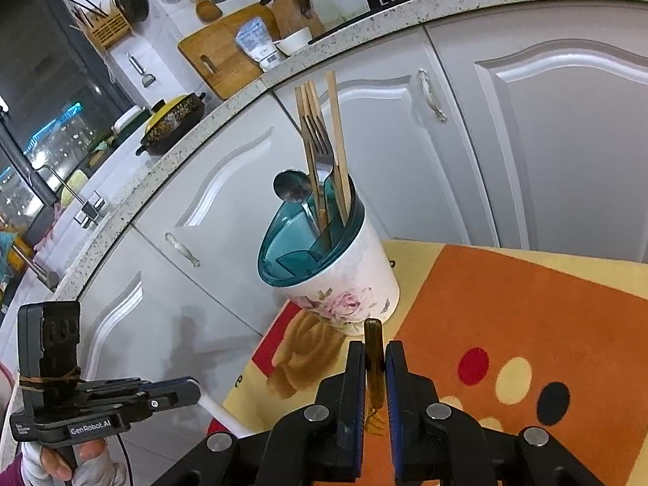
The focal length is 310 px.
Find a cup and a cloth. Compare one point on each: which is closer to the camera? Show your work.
Cup: pixel (338, 276), depth ≈ 25.9 cm
Cloth: pixel (530, 354), depth ≈ 23.4 cm
Compare the depths: 23.4 < 25.9
Answer: cloth
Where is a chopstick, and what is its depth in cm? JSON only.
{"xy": [341, 159], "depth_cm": 23.9}
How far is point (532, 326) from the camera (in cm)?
24.8
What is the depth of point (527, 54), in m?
0.328
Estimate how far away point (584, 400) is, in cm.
18.6
